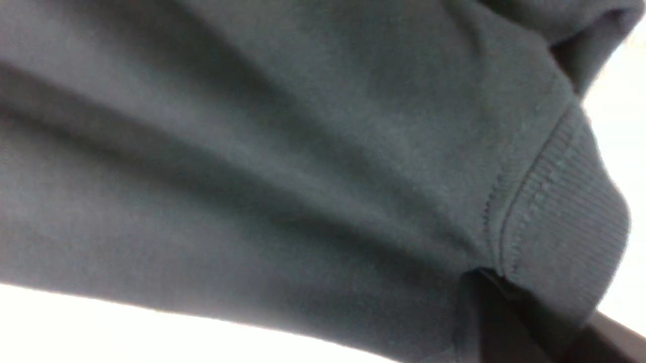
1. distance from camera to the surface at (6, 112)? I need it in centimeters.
Approximately 13.7cm
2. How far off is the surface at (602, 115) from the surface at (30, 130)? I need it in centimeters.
Approximately 17.5cm
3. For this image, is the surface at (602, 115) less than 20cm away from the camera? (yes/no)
Yes
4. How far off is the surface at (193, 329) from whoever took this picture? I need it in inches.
Approximately 7.0in
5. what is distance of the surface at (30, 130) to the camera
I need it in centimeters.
Approximately 13.8cm
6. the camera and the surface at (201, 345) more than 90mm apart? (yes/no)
Yes
